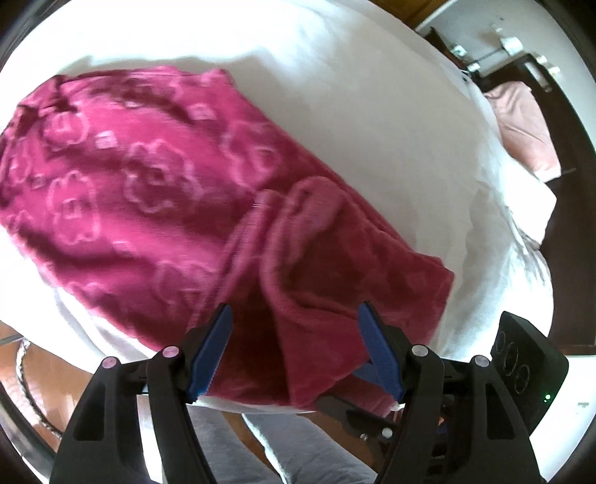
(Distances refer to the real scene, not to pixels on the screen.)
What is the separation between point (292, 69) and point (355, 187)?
0.550ft

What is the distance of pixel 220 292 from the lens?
0.154m

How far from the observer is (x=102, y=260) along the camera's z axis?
0.142 metres

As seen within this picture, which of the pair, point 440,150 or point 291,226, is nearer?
point 291,226

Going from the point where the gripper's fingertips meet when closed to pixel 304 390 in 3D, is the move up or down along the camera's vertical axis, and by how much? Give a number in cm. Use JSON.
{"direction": "down", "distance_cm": 6.5}

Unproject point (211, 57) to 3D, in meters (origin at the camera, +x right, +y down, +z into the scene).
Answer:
(-0.099, -0.224, 0.188)

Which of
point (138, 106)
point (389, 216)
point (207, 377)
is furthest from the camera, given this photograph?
point (389, 216)

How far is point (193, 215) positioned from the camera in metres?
0.168

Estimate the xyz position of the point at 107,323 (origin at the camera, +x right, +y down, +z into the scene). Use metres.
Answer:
(-0.167, 0.067, 0.145)

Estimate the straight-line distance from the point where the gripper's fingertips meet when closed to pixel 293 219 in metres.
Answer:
0.057

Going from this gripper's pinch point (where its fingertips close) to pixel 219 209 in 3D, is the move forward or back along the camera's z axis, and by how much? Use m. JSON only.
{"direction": "forward", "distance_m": 0.045}

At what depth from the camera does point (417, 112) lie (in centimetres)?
29.1

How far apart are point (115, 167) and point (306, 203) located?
0.166 metres

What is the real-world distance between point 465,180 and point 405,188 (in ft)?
0.638

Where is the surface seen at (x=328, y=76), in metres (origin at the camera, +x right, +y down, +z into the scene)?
(0.042, -0.220, 0.236)

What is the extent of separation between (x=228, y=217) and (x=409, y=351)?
0.156 m

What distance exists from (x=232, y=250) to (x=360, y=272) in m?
0.096

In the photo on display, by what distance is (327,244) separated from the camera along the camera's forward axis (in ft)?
0.535

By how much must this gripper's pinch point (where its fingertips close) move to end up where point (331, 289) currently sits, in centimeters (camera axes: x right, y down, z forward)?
(2.6, -0.5, 3.5)

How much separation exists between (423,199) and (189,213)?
0.281 m

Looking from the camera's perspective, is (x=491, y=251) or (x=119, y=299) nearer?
(x=119, y=299)

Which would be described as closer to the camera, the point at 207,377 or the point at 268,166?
the point at 207,377

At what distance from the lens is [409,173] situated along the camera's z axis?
268mm

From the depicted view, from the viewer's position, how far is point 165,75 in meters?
0.152

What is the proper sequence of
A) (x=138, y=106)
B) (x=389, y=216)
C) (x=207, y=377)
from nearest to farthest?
(x=207, y=377)
(x=138, y=106)
(x=389, y=216)

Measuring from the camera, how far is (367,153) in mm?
245

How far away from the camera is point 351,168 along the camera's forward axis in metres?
0.236
